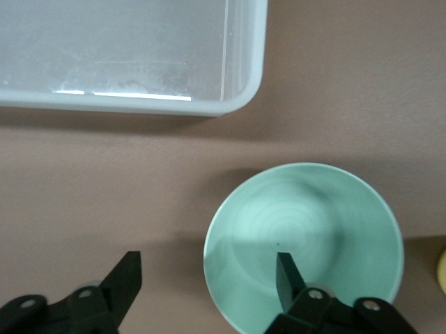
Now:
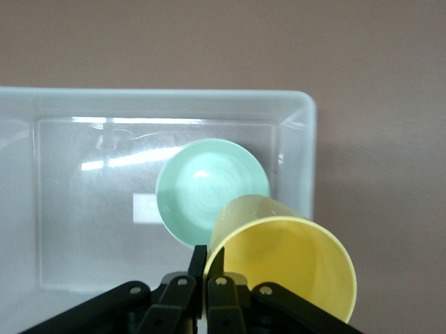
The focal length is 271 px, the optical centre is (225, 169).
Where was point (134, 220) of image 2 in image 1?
out of view
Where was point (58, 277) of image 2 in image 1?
out of view
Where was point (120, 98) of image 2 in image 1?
out of view
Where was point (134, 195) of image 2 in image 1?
out of view
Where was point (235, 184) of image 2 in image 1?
out of view
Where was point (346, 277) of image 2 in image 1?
moved
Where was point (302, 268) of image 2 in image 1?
out of view
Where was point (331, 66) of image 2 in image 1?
out of view
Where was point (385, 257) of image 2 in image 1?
[424, 49]
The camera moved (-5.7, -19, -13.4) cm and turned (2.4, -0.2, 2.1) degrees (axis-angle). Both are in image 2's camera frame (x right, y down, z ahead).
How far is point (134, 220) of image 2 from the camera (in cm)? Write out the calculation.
In image 1: out of view, so can't triangulate
Depth by eye ≈ 32.7 cm
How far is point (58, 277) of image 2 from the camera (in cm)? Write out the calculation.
In image 1: out of view, so can't triangulate
Depth by eye ≈ 33.1 cm
